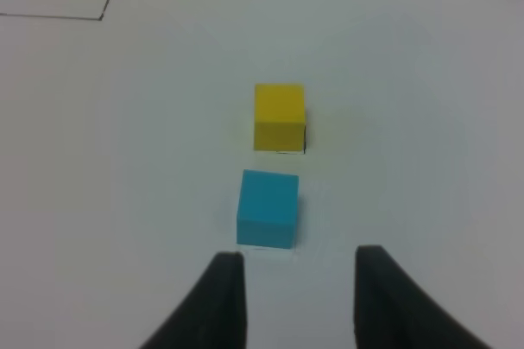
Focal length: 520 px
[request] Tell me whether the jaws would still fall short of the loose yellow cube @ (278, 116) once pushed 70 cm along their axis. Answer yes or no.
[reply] no
